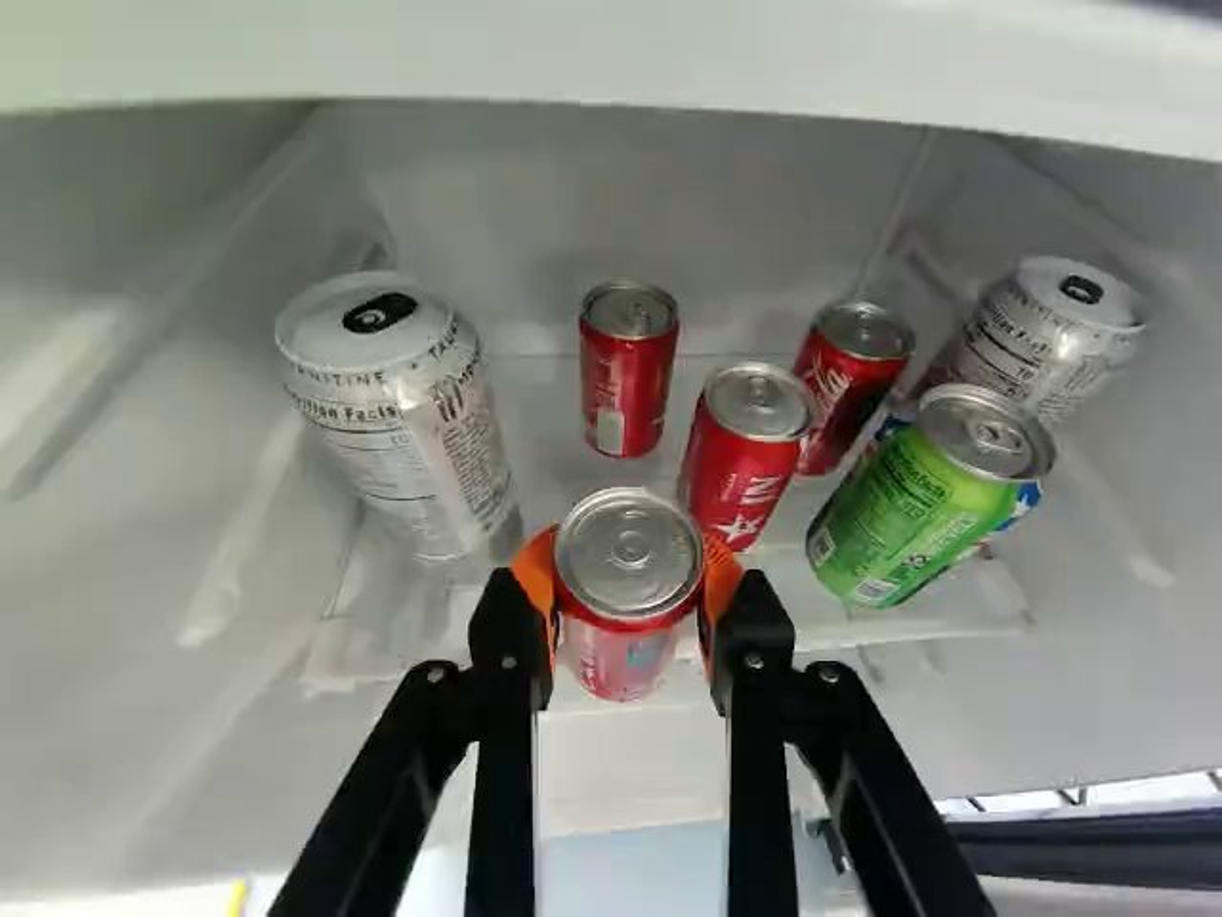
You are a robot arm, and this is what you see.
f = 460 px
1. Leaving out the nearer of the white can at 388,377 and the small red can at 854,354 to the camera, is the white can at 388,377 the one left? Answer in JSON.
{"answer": "no"}
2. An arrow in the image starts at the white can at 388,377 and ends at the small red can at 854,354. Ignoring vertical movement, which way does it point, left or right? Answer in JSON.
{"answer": "right"}
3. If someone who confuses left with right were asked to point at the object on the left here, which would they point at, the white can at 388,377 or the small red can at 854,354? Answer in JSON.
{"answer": "the small red can"}
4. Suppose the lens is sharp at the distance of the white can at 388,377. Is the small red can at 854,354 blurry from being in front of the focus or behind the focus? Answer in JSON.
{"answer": "behind the focus"}
